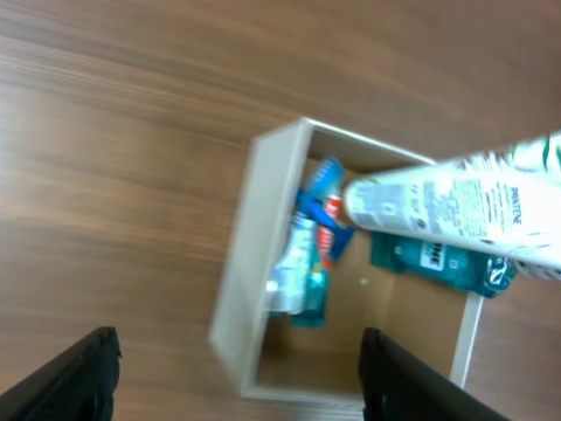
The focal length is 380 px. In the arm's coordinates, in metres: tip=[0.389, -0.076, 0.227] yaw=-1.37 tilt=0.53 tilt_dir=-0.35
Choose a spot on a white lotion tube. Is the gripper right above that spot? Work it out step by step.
White lotion tube: pixel (514, 202)
Where the gripper would land: (159, 246)
Offset right in the picture ≈ 0.179 m
Offset up in the picture ≈ 0.039 m
Picture right, in the arm's axes = (cos(yaw), sin(yaw)) = (cos(-1.37), sin(-1.37)) = (0.199, -0.980)
Picture up, in the arm's axes = (-sin(yaw), cos(yaw)) = (0.980, 0.199)
Move = offset right × picture right + offset up × picture up = 0.179 × (0.199, -0.980) + 0.039 × (0.980, 0.199) = (0.074, -0.168) m
Target = tip + move = (0.389, -0.076) + (0.074, -0.168) = (0.463, -0.244) m
Length of the move = √(0.074² + (-0.168)²) = 0.184 m
Lined up (within 0.02 m)? 0.184 ≥ 0.02, so no
